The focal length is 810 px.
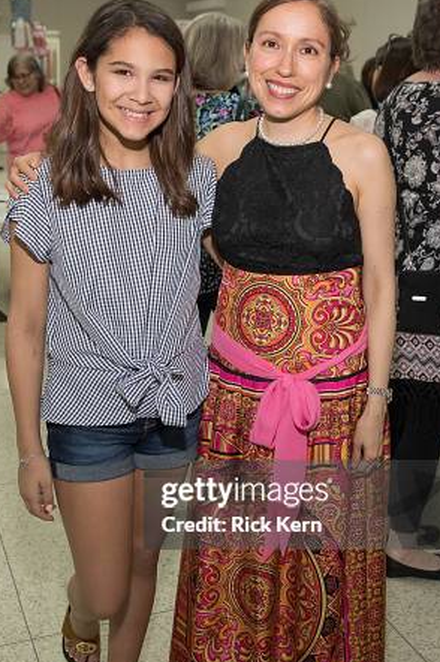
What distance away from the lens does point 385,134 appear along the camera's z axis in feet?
6.72

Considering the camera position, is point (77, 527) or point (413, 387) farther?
point (413, 387)

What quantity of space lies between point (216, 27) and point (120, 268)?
139cm

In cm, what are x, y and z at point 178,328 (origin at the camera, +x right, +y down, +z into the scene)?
(-7, 0, 139)

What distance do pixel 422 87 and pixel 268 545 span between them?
47.3 inches

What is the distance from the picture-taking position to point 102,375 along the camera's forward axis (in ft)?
4.38

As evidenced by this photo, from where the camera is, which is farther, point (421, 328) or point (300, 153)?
point (421, 328)

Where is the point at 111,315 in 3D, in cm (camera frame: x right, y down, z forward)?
(-18, -3, 133)

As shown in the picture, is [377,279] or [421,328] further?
[421,328]

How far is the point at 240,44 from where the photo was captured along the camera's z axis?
2.46 meters

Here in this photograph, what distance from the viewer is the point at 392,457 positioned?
2.36 m

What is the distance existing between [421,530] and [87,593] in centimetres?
136

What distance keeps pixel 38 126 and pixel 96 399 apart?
13.2 feet

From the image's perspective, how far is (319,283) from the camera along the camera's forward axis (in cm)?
136

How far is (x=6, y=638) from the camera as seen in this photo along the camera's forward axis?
78.7 inches

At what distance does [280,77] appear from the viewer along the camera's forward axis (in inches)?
51.3

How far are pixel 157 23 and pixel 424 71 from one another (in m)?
1.01

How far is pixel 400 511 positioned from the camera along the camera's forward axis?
99.0 inches

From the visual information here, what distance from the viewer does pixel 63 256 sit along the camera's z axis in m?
1.30

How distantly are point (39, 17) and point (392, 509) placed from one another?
12.6 m

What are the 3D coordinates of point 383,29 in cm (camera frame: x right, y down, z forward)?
(189, -347, 943)
